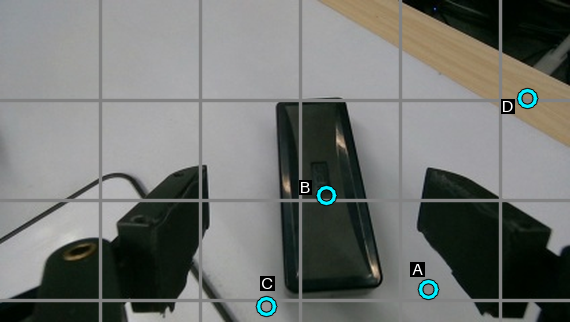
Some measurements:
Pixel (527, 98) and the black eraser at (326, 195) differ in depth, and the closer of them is the black eraser at (326, 195).
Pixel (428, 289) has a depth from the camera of 0.165 metres.
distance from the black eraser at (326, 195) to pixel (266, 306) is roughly 0.071 metres
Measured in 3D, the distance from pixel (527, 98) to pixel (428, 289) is 0.220 metres.
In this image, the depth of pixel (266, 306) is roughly 0.162 metres.
